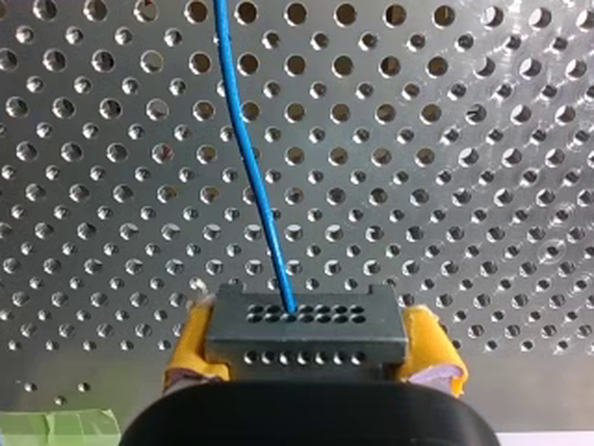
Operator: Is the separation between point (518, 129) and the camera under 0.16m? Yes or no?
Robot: no
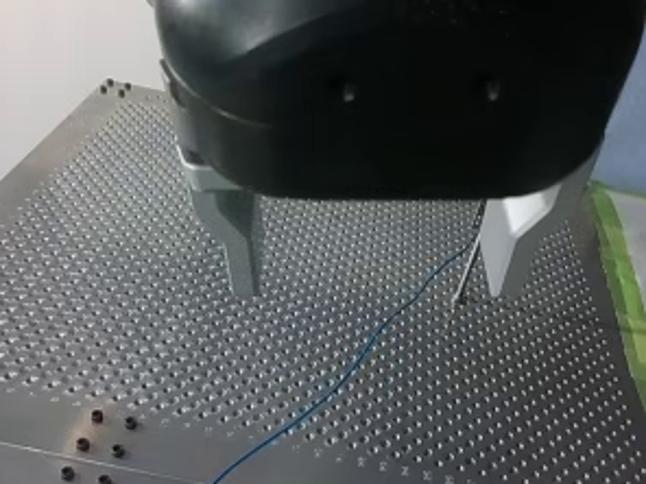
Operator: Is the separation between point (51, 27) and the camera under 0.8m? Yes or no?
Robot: no
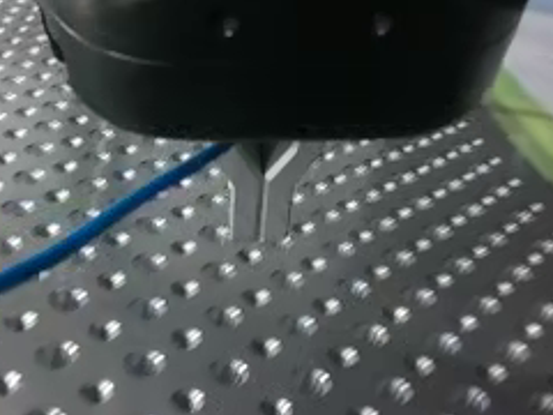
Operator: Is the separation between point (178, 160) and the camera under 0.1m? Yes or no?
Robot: no
